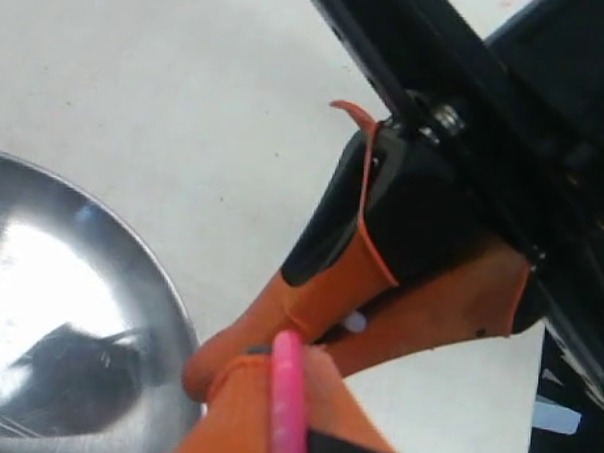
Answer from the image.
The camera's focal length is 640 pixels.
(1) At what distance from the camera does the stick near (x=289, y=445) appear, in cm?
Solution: 8.2
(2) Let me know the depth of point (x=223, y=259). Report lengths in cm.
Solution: 36.0
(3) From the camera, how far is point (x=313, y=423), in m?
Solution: 0.088
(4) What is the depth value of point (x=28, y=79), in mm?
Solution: 350
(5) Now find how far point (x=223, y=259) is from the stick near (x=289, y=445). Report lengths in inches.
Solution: 11.1
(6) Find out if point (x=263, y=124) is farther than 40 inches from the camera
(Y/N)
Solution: N
